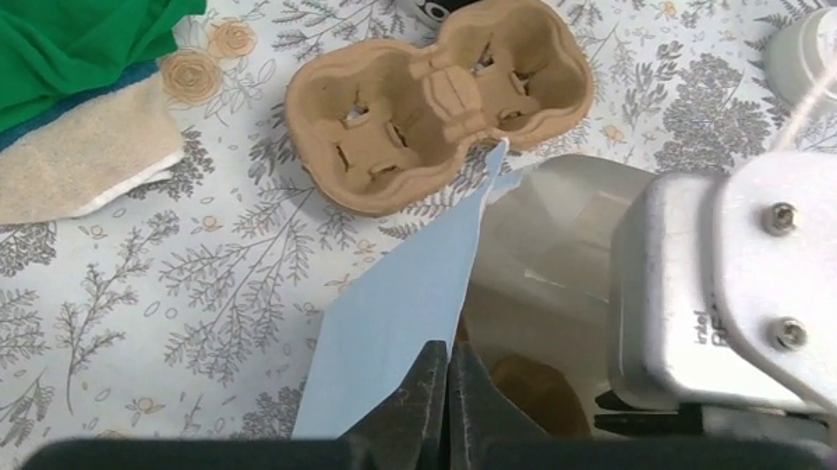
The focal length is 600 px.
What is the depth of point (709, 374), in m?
0.09
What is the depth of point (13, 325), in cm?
33.9
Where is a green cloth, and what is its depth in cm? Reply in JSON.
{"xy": [11, 29], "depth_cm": 27.9}
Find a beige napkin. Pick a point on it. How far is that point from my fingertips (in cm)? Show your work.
Where the fingertips would meet: pixel (451, 345), depth ≈ 14.9 cm
Beige napkin: pixel (106, 151), depth ≈ 33.9 cm
Forward = object depth - fingertip depth = 33.9 - 14.9 = 19.0 cm
Right of the fingertips ≈ -20.0 cm
Down from the fingertips ≈ -8.6 cm
Straight-line distance = √(forward² + right² + down²) = √(19.0² + (-20.0)² + (-8.6)²) = 28.9 cm
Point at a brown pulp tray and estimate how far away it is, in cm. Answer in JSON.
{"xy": [394, 103], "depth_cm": 41.8}
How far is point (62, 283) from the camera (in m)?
0.35
